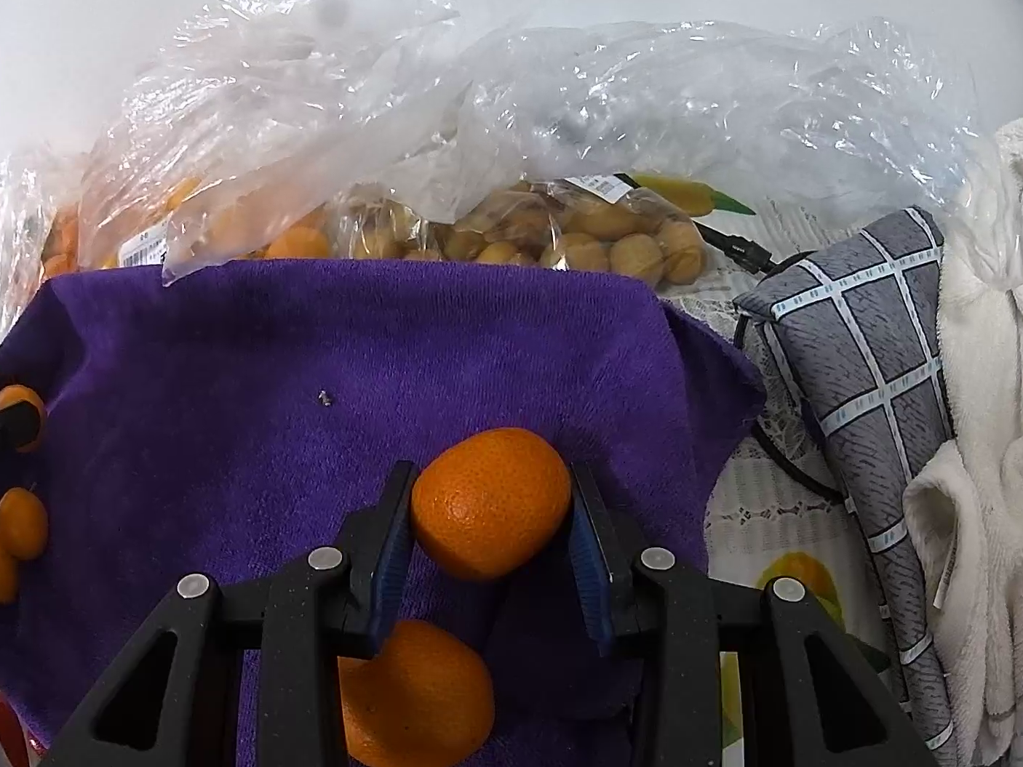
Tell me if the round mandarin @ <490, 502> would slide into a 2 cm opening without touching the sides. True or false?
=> false
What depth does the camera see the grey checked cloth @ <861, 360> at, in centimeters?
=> Its depth is about 11.3 cm.
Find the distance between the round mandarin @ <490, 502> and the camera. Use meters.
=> Looks like 0.093 m.
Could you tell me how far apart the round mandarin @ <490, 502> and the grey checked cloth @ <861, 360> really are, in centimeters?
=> My estimate is 13.0 cm.
